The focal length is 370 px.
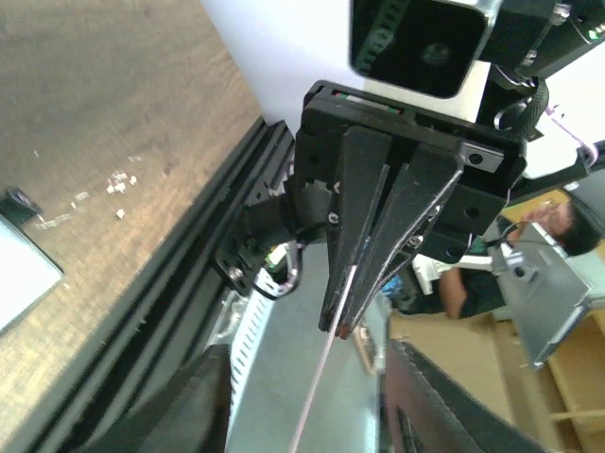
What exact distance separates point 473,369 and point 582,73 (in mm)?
2829

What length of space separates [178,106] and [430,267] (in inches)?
44.08

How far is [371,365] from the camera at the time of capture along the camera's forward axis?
0.745 meters

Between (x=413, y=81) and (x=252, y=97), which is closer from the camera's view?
(x=413, y=81)

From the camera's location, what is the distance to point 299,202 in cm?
42.7

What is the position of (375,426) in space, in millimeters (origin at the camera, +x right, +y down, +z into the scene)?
(131, 371, 694)

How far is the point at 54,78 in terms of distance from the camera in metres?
0.311

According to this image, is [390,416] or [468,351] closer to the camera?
[390,416]

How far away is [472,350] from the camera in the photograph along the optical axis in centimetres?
297.3

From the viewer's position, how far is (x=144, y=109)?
1.306 feet

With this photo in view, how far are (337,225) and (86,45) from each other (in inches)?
13.92

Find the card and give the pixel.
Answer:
(324, 353)

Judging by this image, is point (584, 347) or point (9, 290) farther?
point (584, 347)

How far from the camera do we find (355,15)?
0.381 feet

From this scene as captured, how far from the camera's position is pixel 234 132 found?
1.831 ft

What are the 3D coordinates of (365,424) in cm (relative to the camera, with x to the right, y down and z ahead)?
(10.5, 34.6, 65.3)

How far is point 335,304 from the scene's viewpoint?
0.130 m

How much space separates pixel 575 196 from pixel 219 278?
0.629 metres
